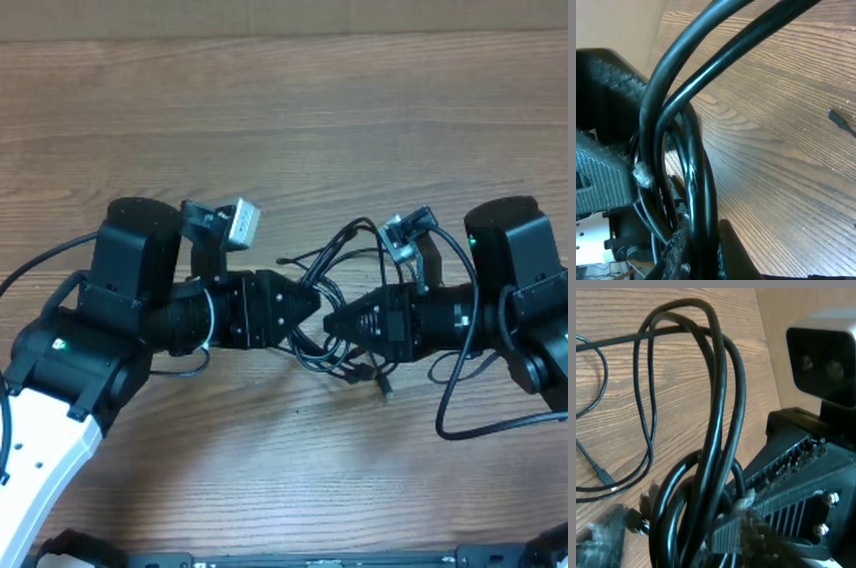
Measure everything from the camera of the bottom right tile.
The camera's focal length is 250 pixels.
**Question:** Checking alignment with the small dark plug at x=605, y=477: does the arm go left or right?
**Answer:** left

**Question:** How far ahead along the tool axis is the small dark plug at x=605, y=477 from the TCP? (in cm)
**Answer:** 20.1 centimetres

